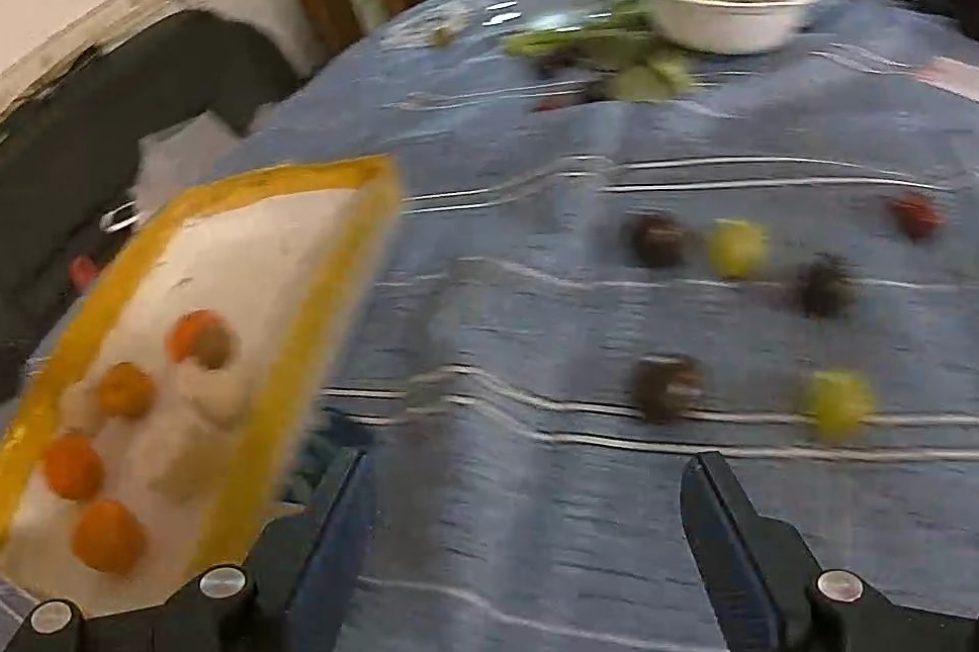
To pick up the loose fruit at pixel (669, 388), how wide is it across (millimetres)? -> About 25 millimetres across.
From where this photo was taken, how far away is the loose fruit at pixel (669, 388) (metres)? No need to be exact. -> It's roughly 0.21 metres from the lens.
